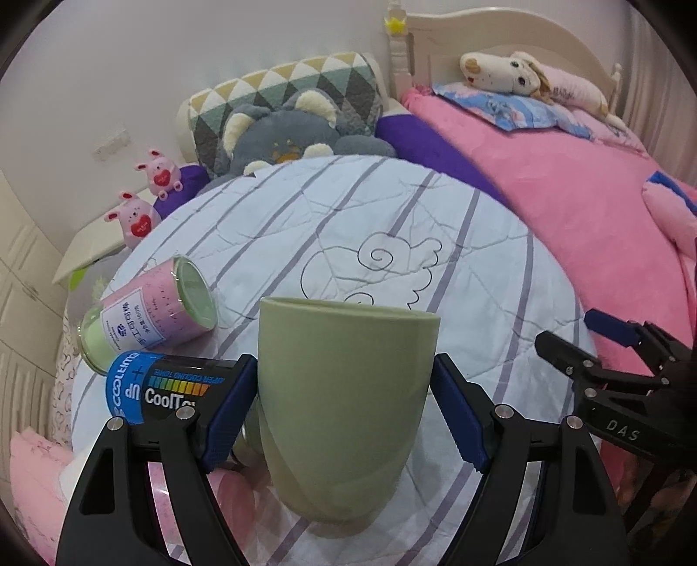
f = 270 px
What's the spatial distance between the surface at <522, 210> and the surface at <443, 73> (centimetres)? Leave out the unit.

77.3

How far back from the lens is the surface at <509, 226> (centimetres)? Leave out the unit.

22.2

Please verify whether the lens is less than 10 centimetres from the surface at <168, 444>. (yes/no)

Yes

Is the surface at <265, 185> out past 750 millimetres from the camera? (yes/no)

No

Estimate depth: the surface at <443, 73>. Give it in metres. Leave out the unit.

0.775

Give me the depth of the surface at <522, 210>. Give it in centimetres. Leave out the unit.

45.7

